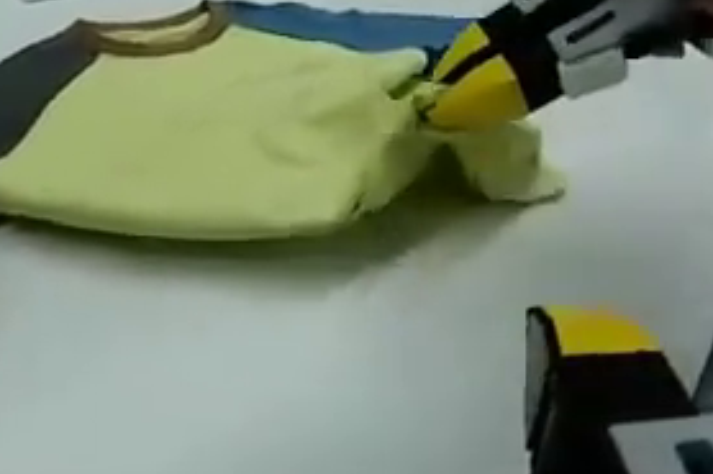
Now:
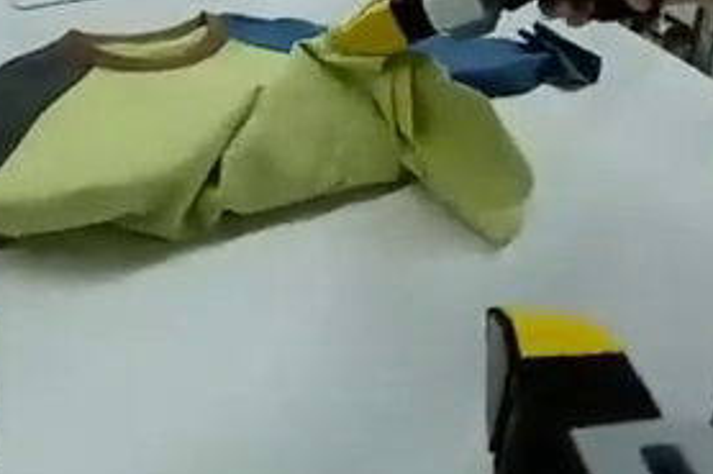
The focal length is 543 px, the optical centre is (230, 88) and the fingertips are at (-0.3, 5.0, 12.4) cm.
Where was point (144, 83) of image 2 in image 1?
[151, 67]
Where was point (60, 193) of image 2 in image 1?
[73, 174]
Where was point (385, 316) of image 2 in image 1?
[402, 293]
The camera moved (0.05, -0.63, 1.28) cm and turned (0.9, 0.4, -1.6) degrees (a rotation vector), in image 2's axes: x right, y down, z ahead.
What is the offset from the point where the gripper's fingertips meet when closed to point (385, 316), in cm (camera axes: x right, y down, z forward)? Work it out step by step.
Same point in image 1: (402, 293)
Lens distortion: too large to triangulate
Estimated depth ≈ 22.3 cm
Right of the camera ≈ 7.0 cm
Down from the camera ≈ 10.3 cm
Offset = (right, down, depth) − fingertips = (7.0, 10.3, 22.3) − (-0.3, 5.0, 12.4) = (7.3, 5.3, 9.9) cm
Between the fingers? no
